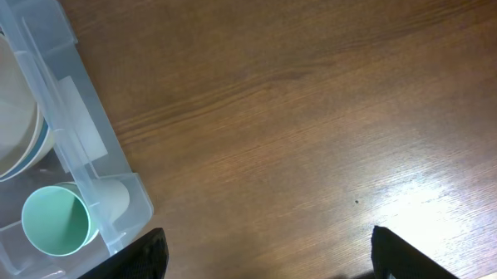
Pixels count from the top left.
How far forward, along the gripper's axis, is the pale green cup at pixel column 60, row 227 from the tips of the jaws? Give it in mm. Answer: about 163 millimetres
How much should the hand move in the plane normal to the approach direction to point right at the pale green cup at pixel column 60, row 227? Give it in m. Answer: 0.232 metres to the left / 0.141 metres down
